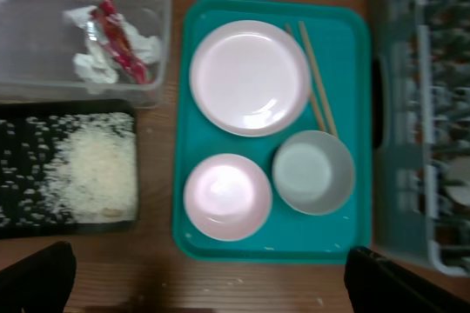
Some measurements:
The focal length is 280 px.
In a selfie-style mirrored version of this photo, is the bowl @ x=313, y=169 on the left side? yes
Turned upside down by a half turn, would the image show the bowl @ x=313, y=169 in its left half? yes
